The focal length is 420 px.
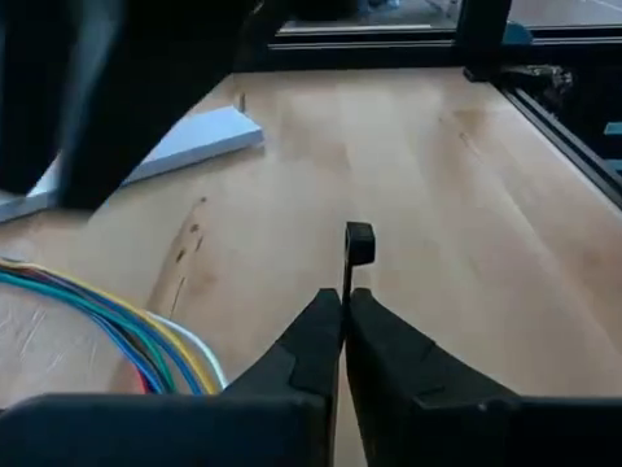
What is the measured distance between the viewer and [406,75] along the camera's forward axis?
413 millimetres

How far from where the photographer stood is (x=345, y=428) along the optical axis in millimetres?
134

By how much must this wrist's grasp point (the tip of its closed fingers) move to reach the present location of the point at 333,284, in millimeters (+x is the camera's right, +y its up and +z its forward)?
(3, -3, 77)

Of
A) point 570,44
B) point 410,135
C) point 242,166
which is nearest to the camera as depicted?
point 242,166

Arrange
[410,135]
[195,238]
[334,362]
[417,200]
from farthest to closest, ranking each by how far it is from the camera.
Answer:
[410,135] > [417,200] > [195,238] > [334,362]

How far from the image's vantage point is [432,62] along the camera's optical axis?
0.426 m

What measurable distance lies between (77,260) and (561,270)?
228 mm

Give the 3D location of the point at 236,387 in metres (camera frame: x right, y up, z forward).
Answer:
(-0.011, -0.022, 0.059)

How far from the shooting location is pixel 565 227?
21.6cm

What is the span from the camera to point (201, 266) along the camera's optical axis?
0.644 ft

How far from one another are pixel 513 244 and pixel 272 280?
118 mm

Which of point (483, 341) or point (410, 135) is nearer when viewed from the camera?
point (483, 341)

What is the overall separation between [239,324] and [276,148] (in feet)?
0.513

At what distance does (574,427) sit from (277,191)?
0.721ft

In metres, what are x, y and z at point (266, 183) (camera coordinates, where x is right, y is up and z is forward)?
(-0.027, 0.030, 0.255)

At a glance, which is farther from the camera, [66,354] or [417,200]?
[417,200]

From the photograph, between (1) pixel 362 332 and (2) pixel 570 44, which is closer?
(1) pixel 362 332

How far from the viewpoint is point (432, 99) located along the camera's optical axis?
0.361m

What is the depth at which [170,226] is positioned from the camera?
0.725ft

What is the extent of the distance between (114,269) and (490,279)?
17.3 cm

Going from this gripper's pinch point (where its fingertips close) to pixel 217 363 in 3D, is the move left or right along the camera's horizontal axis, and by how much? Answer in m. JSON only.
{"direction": "left", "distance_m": 0.042}

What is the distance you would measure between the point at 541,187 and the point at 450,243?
0.082 metres

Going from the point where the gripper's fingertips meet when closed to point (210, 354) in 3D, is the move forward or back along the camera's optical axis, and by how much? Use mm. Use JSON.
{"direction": "forward", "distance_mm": 46}

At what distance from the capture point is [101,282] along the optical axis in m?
0.188

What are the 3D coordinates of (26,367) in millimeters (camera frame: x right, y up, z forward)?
(-107, -50, 152)

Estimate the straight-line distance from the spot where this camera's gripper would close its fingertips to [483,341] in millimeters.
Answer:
81

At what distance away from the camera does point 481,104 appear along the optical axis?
1.149ft
